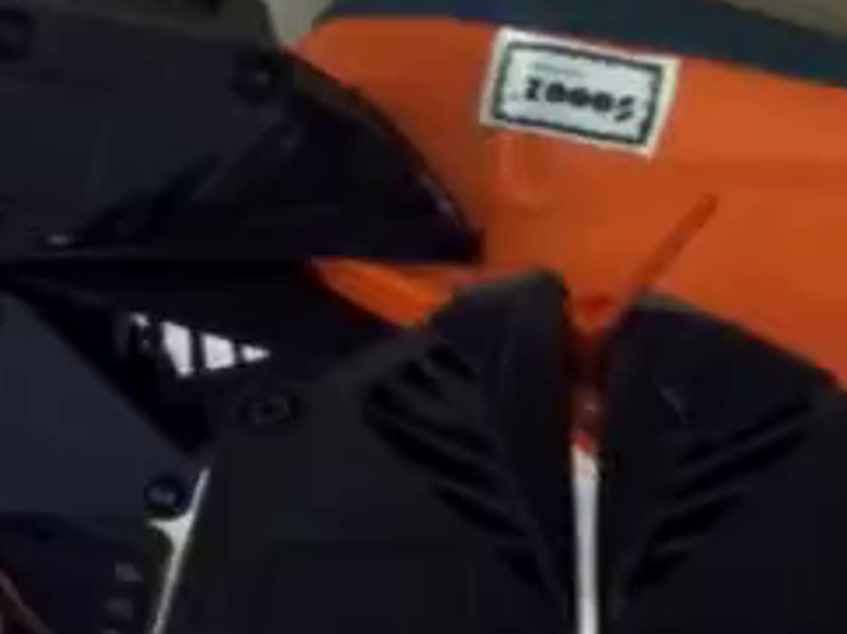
- How long is the white label in reality in cm?
- 3.6 cm
- Width of the white label please. (in cm)
- 1.8 cm
